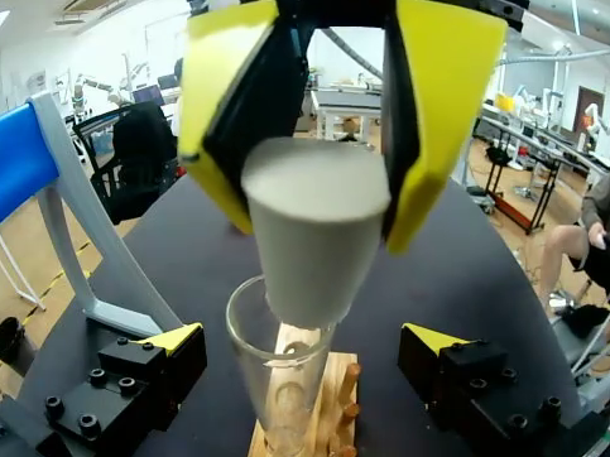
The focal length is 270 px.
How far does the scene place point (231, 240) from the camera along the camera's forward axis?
0.404m

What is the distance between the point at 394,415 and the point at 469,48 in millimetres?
265

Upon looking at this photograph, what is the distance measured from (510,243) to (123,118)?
98.77 inches

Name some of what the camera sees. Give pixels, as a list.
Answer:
- white conical stopper (311, 224)
- clear test tube (277, 376)

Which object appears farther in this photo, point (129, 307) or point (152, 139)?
point (152, 139)

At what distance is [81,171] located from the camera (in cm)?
14.9

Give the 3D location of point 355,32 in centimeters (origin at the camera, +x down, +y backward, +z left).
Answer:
(-361.7, -390.7, -94.6)

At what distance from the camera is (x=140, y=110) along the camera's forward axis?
87.8 cm

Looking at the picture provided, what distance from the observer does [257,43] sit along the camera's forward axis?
0.067 meters

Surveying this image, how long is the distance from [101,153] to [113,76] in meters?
1.764

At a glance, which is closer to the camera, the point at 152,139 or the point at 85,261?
the point at 152,139

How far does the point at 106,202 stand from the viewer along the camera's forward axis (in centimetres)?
101.0

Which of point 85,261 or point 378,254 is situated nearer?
point 378,254

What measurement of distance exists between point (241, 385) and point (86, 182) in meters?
0.226

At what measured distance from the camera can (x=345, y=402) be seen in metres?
0.187

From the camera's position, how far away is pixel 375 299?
1.016ft

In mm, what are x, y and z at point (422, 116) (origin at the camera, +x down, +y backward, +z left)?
(-30, -63, -32)

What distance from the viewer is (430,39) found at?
0.201 feet
